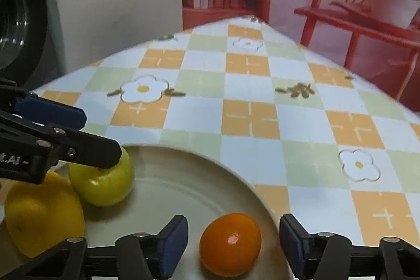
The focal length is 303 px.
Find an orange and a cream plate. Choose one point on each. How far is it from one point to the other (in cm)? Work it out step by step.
Orange: pixel (230, 250), depth ≈ 16.1 cm
Cream plate: pixel (183, 175), depth ≈ 21.9 cm
Difference in the image plane ≈ 5.1 cm
Depth difference = 21.9 - 16.1 = 5.8 cm
Straight-line distance = √(difference in the image plane² + depth difference²) = √(5.1² + 5.8²) = 7.7 cm
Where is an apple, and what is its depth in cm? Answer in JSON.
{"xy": [106, 185], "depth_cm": 18.1}
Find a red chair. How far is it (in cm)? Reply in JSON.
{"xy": [368, 21], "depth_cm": 65.6}
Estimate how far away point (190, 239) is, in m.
0.194
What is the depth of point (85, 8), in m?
0.974
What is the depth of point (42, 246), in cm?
14.7
